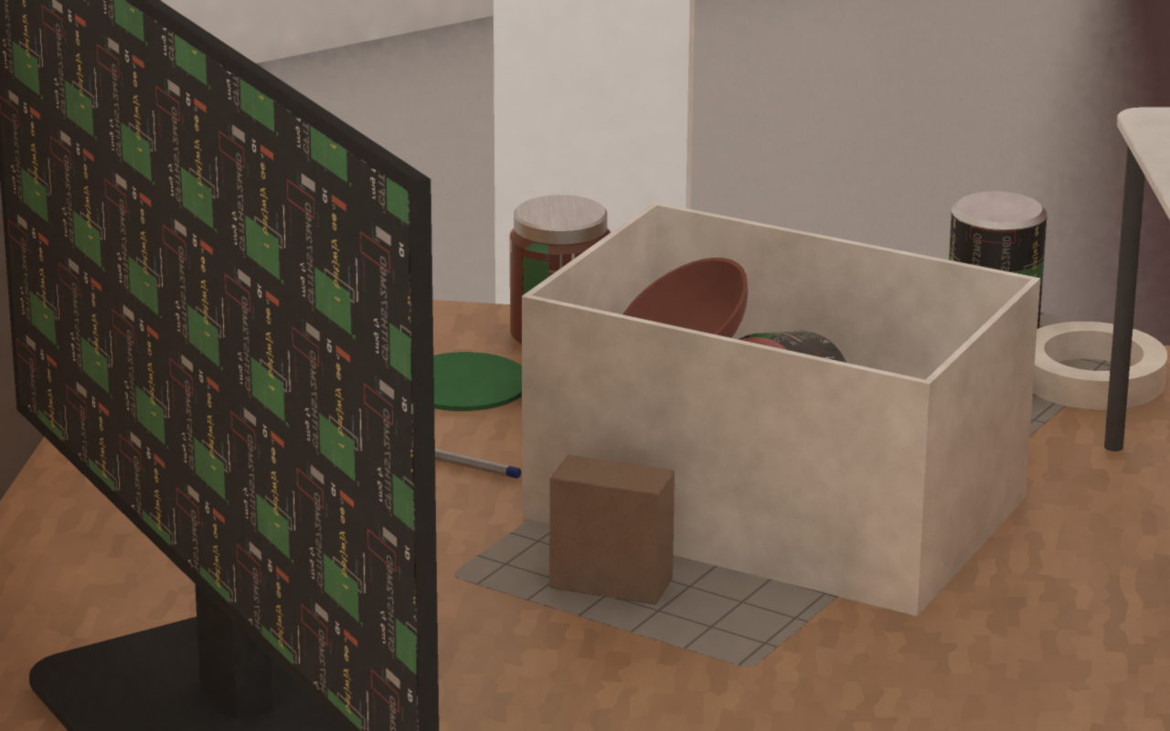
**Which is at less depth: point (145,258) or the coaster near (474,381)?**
Point (145,258)

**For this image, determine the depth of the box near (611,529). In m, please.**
Approximately 2.20 meters

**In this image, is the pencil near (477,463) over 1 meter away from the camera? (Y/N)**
Y

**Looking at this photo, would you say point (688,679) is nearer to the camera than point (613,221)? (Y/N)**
Y

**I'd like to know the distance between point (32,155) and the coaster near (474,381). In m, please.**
Approximately 0.50 meters

